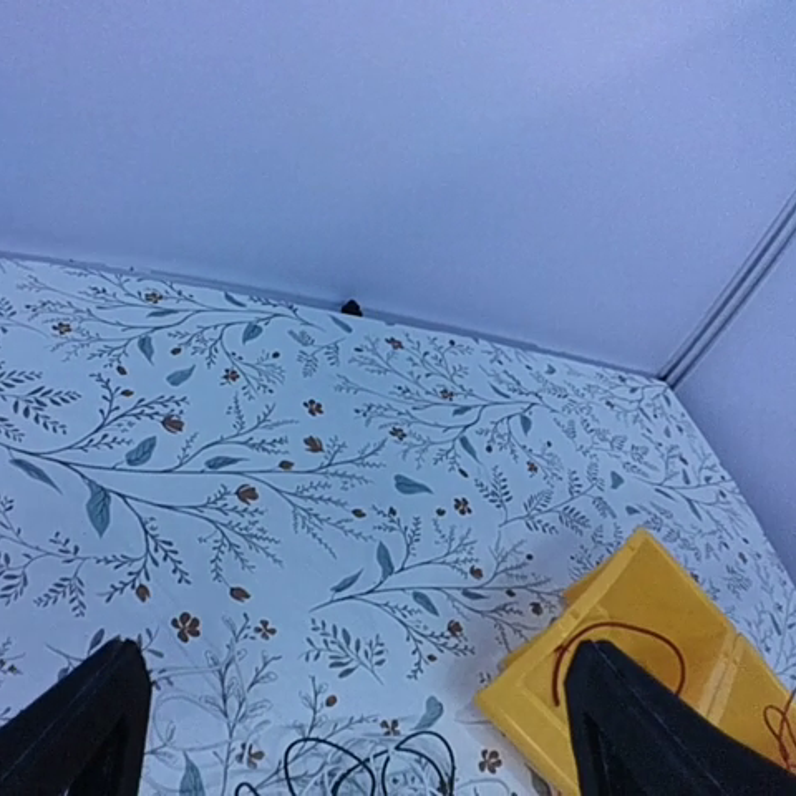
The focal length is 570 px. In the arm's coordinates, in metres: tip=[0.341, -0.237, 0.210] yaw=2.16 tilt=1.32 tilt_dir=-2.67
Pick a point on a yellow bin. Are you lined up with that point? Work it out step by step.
Yellow bin: at (639, 587)
Where the gripper would land if lowered straight down: (189, 793)
Error right in the picture ≈ 0.299 m
Error up in the picture ≈ 0.147 m
Picture right, in the arm's axes = (cos(yaw), sin(yaw)) = (cos(2.16), sin(2.16)) = (-0.556, 0.831)
Picture up, in the arm's axes = (-sin(yaw), cos(yaw)) = (-0.831, -0.556)
Move = error right * picture right + error up * picture up = 0.299 * (-0.556, 0.831) + 0.147 * (-0.831, -0.556) = (-0.288, 0.167) m
New position = tip + move = (0.341, -0.237) + (-0.288, 0.167) = (0.053, -0.070) m
Distance to move = sqrt((-0.288)^2 + 0.167^2) = 0.333 m
Lined up (within 0.02 m)? 0.333 >= 0.02, so no
